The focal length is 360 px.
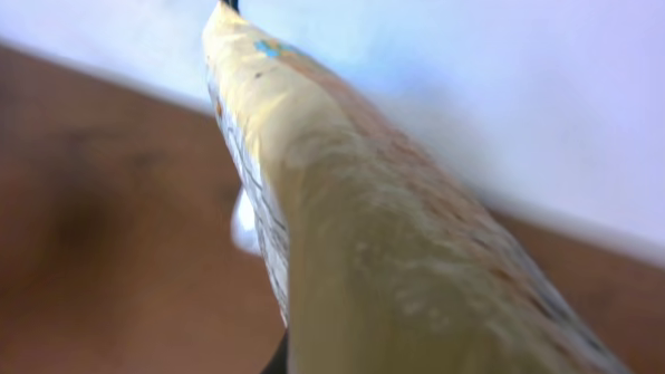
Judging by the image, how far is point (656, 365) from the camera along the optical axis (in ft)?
1.201

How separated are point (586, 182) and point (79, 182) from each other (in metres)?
0.535

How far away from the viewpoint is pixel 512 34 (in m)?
0.262

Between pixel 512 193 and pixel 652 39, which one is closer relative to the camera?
pixel 652 39

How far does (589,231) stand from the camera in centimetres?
41.3

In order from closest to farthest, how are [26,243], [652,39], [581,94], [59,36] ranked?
[652,39] < [581,94] < [26,243] < [59,36]

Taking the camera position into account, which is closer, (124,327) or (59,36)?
(124,327)

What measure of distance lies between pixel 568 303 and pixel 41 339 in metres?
0.521

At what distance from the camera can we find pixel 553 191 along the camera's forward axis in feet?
1.231

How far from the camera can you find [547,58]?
0.879 ft

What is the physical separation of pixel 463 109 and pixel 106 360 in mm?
389

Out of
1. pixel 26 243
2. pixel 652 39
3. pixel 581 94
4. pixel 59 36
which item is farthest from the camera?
pixel 59 36

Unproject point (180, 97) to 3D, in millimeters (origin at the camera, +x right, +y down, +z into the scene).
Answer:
(-190, -112, 453)

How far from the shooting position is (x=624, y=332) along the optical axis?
1.250 feet

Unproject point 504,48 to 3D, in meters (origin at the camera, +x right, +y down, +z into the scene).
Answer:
(0.132, -0.106, 0.272)

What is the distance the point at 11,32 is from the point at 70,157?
0.192 meters

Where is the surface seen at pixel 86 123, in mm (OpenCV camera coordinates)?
(-303, -78, 446)

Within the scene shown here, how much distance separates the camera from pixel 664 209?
34.6 centimetres

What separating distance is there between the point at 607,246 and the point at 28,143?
0.698 meters

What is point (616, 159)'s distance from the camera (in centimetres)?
31.8

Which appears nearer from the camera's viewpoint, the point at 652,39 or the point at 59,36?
the point at 652,39

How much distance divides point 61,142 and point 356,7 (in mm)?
379

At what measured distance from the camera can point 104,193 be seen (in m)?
0.401
